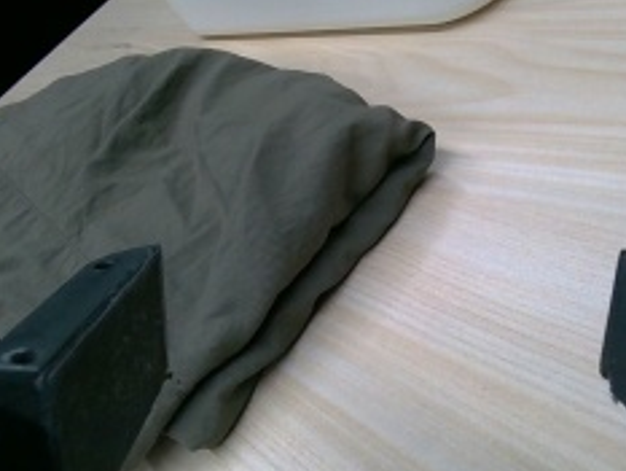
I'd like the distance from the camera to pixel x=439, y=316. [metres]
0.168
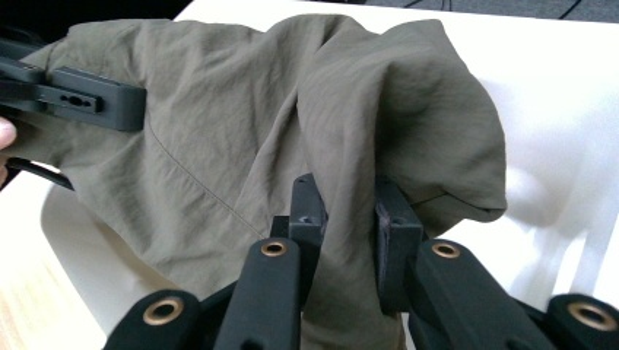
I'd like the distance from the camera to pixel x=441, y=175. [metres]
0.091
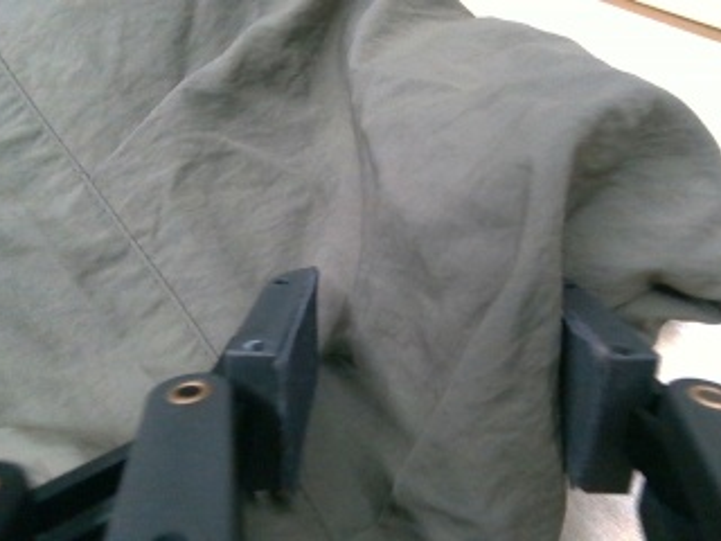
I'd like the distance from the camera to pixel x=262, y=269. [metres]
0.109
